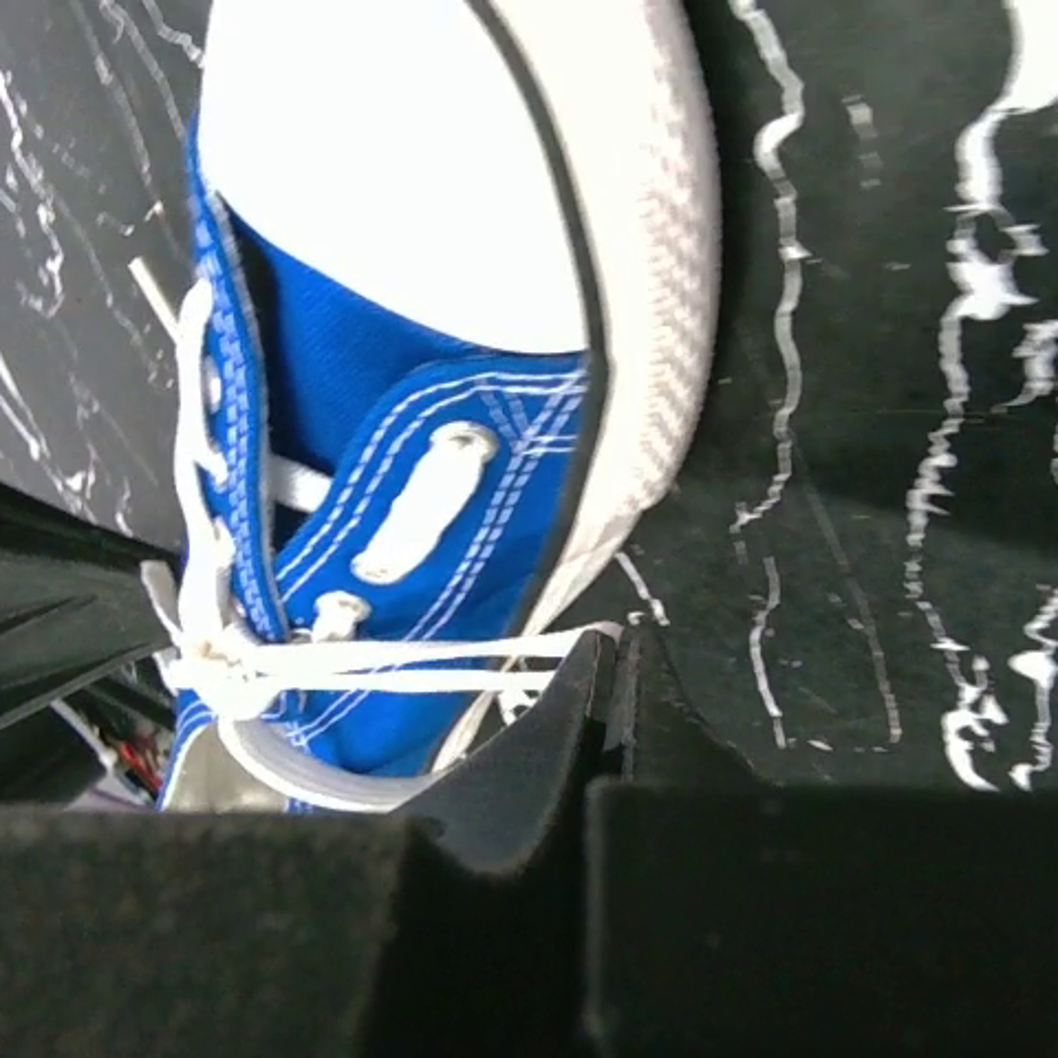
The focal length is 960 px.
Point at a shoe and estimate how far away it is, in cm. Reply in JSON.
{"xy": [448, 309], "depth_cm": 13.5}
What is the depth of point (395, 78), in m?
0.115
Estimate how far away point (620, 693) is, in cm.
11.4
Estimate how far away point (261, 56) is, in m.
0.124
